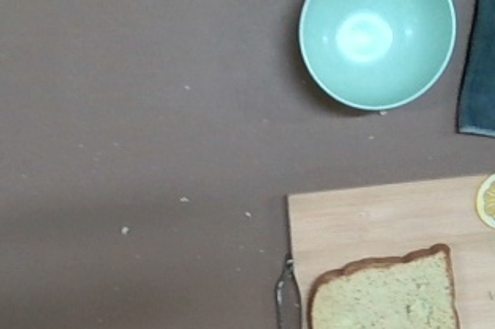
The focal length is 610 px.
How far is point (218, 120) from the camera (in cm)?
58.5
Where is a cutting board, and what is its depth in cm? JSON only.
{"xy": [383, 221], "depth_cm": 58.6}
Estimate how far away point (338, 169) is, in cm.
59.0
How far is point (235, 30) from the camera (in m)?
0.570
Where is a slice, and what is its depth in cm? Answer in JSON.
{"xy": [383, 315], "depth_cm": 60.1}
